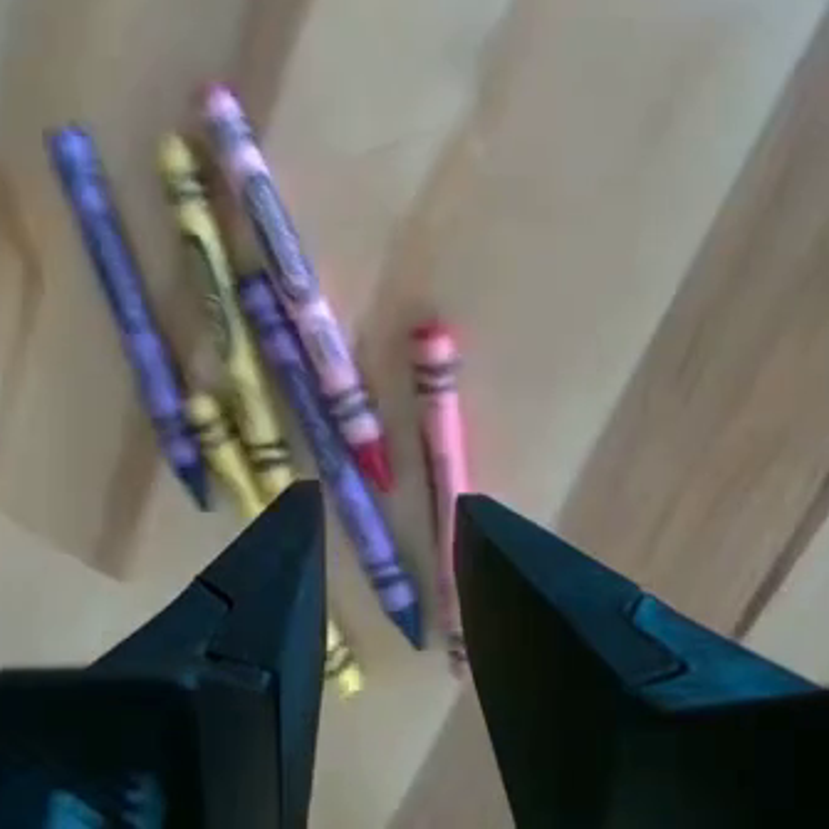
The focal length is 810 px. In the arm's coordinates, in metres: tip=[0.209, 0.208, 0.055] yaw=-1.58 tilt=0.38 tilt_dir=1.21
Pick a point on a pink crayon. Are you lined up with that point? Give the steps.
Pink crayon: pixel (436, 357)
Going straight down, the gripper lands at: (496, 409)
Offset right in the picture ~ -0.012 m
Offset up in the picture ~ 0.011 m
Picture right, in the arm's axes = (cos(yaw), sin(yaw)) = (cos(-1.58), sin(-1.58)) = (-0.009, -1.000)
Picture up, in the arm's axes = (-sin(yaw), cos(yaw)) = (1.000, -0.009)
Move = offset right * picture right + offset up * picture up = -0.012 * (-0.009, -1.000) + 0.011 * (1.000, -0.009) = (0.011, 0.012) m
Target = tip + move = (0.209, 0.208) + (0.011, 0.012) = (0.220, 0.220) m
Distance to move = sqrt(0.011**2 + 0.012**2) = 0.016 m
Lined up (within 0.02 m)? 0.016 < 0.02, so yes
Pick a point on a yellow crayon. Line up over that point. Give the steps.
Yellow crayon: pixel (223, 454)
Going straight down, the gripper lands at: (496, 409)
Offset right in the picture ~ -0.058 m
Offset up in the picture ~ -0.014 m
Picture right, in the arm's axes = (cos(yaw), sin(yaw)) = (cos(-1.58), sin(-1.58)) = (-0.009, -1.000)
Picture up, in the arm's axes = (-sin(yaw), cos(yaw)) = (1.000, -0.009)
Move = offset right * picture right + offset up * picture up = -0.058 * (-0.009, -1.000) + (-0.014) * (1.000, -0.009) = (-0.013, 0.058) m
Target = tip + move = (0.209, 0.208) + (-0.013, 0.058) = (0.196, 0.266) m
Distance to move = sqrt((-0.013)**2 + 0.058**2) = 0.059 m
Lined up to begin with (within 0.02 m)? 0.059 >= 0.02, so no
